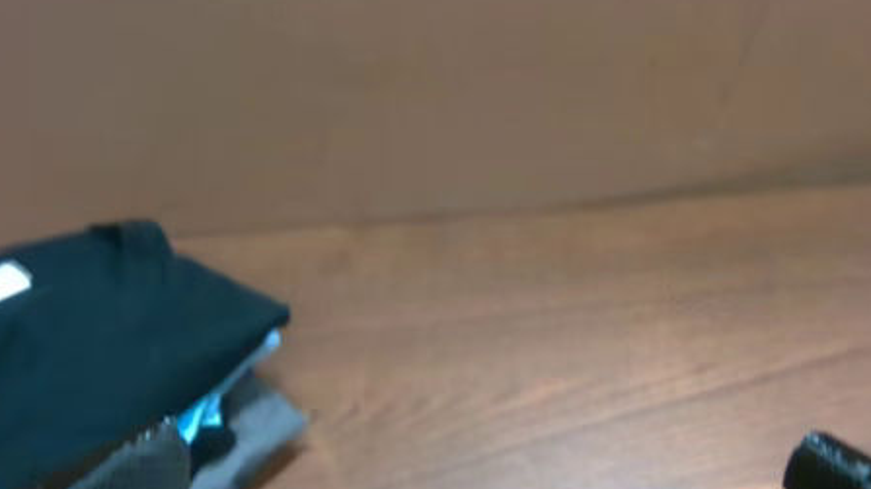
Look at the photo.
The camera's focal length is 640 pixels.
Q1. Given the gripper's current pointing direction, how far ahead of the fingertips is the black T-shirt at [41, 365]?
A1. Approx. 241 mm

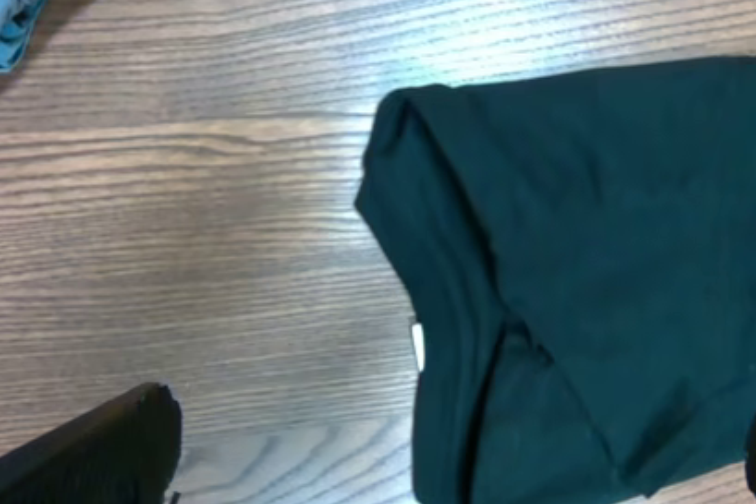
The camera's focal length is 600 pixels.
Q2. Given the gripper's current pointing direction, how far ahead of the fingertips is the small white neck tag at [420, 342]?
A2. Approx. 182 mm

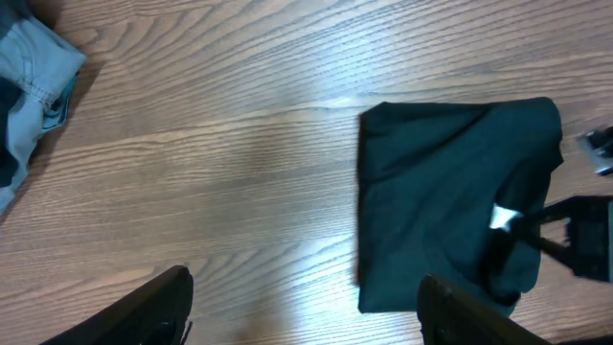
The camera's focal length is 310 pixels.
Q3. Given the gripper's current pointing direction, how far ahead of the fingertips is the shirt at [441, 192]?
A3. Approx. 251 mm

